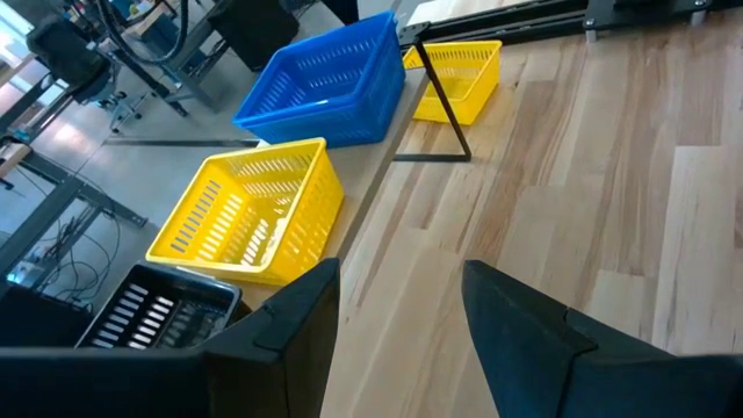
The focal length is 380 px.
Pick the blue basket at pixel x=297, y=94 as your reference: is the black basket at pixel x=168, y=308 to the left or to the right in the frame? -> left
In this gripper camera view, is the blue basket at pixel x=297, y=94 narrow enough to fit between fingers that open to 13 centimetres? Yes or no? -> no
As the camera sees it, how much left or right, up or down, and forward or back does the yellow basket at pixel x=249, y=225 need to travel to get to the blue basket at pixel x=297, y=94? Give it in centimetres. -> 4.2 to the right, 15.0 up, 4.3 forward
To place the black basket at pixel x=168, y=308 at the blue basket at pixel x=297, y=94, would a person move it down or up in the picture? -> up
